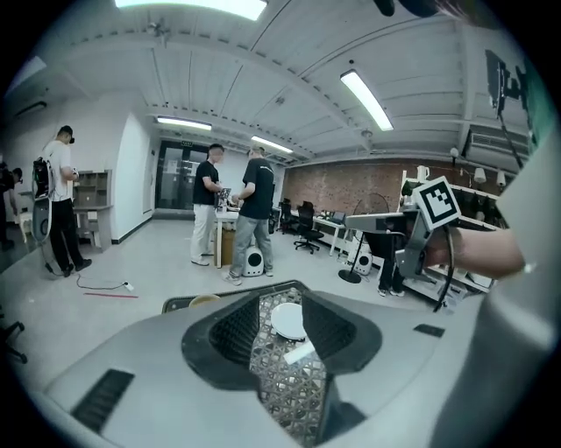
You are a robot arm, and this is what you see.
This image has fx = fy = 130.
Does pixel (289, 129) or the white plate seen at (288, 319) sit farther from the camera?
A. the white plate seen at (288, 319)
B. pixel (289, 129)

B

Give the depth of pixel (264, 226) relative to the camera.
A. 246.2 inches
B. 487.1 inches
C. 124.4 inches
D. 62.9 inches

D

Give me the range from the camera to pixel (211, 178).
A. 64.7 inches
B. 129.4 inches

A

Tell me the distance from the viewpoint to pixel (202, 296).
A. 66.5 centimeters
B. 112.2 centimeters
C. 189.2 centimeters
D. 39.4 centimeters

D

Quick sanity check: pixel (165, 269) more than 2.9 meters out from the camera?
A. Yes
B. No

B

